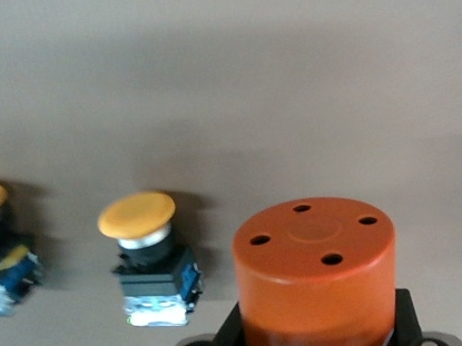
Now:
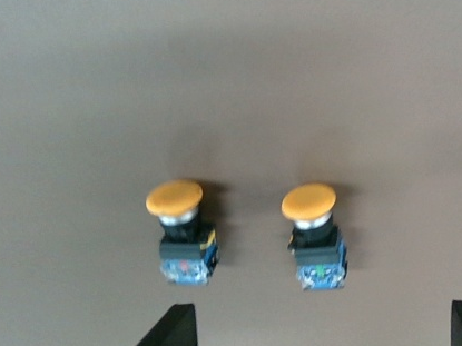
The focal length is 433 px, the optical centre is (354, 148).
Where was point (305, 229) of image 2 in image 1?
[132, 250]
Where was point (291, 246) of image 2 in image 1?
[116, 272]
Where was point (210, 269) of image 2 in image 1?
[21, 295]
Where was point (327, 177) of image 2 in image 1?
[173, 184]
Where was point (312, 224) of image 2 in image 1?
[141, 243]
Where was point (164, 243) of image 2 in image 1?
out of view
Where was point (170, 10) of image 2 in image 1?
out of view
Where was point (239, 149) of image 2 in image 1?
[58, 143]
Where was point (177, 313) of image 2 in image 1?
on the gripper
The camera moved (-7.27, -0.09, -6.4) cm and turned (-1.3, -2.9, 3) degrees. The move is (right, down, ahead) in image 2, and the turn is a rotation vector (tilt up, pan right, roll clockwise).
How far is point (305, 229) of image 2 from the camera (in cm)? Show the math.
Match in image 1: (132, 250)
Lens distortion: small
With the camera's turn undone = (132, 250) rotated by (1.3, 2.9, -3) degrees = (165, 248)
Disparity in x = 165 - 305 = -140 px
Pixels from centre = 165 - 354 = -189 px
Depth = (focal length · move right - pixels from centre · move ahead) / disparity = (433 · (-7.27) - (-189) · (-6.4)) / (-140) = (-3147.91 - 1209.6) / (-140) = -4357.51 / (-140) = 31.1 cm
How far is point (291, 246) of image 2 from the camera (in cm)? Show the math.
Match in image 1: (116, 272)
Lens distortion: small
With the camera's turn undone = (116, 272) rotated by (1.3, 2.9, -3) degrees = (151, 270)
Disparity in x = 151 - 291 = -140 px
Pixels from centre = 151 - 354 = -203 px
Depth = (focal length · move right - pixels from centre · move ahead) / disparity = (433 · (-7.27) - (-203) · (-6.4)) / (-140) = (-3147.91 - 1299.2) / (-140) = -4447.11 / (-140) = 31.8 cm
